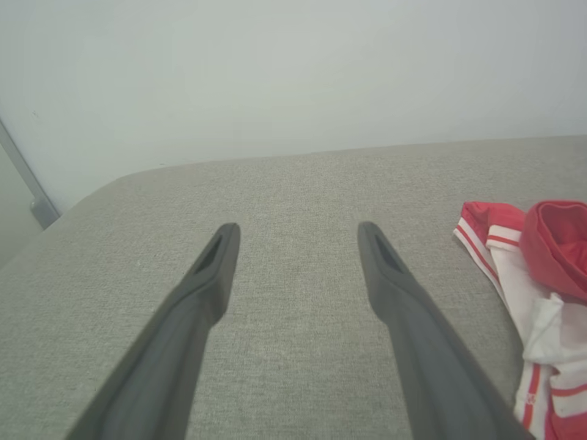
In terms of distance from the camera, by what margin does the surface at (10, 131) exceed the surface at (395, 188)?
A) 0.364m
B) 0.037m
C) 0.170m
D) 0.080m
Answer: A
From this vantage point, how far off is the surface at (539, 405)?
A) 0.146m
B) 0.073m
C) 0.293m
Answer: A
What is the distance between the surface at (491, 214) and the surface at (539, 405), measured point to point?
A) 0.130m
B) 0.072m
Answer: A
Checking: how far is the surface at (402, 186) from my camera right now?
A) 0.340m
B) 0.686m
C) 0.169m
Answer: A
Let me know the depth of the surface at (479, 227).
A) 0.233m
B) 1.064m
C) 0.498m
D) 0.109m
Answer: A
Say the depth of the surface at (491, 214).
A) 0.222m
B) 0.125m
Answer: A
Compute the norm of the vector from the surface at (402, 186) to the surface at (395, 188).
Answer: 0.010m
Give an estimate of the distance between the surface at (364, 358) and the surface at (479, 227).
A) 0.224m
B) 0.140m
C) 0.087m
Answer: B
